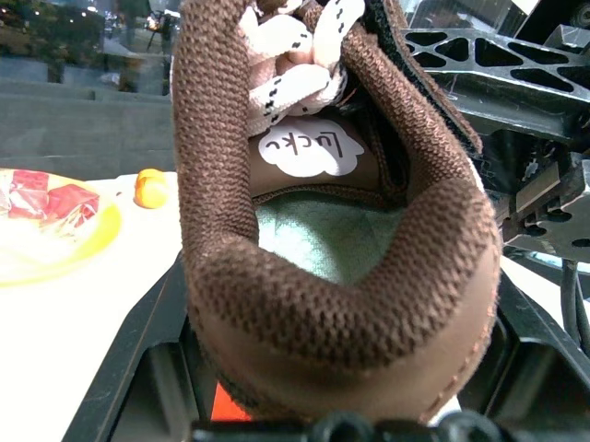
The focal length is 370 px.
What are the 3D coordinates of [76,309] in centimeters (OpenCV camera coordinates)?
(-18.7, 7.6, 30.8)

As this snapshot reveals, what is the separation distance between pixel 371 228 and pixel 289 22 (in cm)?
4.7

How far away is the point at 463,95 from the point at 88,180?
0.506 m

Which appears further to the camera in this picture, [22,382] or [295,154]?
[22,382]

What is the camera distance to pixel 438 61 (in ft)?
0.301

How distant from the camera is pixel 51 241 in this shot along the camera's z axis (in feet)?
1.120

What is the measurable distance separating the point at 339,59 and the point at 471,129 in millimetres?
30

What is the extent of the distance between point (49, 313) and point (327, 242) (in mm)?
308

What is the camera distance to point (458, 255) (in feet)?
0.172

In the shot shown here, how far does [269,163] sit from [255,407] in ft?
0.162

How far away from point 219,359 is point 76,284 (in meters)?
0.339

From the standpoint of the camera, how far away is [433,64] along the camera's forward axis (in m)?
0.092

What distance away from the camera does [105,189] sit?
19.26 inches

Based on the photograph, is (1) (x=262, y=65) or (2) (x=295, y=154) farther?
(2) (x=295, y=154)

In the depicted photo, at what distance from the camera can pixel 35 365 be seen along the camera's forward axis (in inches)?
10.12

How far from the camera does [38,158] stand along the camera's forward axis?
420 millimetres

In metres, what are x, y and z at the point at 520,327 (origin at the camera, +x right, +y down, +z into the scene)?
(0.040, 0.019, 0.064)

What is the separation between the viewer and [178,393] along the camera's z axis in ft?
0.211

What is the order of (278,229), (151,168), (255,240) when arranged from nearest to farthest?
(255,240) < (278,229) < (151,168)

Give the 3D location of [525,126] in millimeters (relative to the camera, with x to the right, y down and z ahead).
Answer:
(54, -22, 84)

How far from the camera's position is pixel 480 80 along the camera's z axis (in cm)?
8.7

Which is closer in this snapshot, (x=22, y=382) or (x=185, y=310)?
(x=185, y=310)

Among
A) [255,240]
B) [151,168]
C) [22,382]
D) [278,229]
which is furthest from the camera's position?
[151,168]
